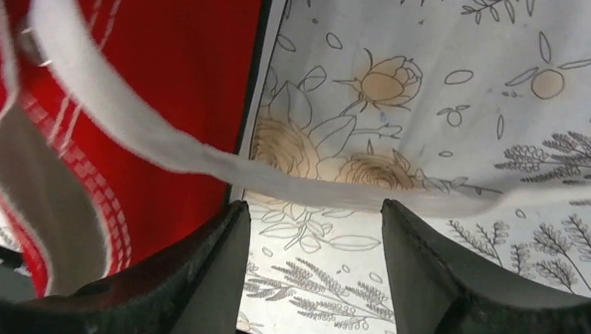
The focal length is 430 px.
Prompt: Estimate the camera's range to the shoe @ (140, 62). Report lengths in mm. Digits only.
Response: 92

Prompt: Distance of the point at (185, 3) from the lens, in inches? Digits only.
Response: 3.6

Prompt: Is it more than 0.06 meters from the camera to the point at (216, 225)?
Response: Yes

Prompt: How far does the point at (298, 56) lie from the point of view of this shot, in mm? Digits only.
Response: 138

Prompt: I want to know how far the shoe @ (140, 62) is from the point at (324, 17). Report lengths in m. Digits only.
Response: 0.060

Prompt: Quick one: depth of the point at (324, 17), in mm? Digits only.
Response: 129

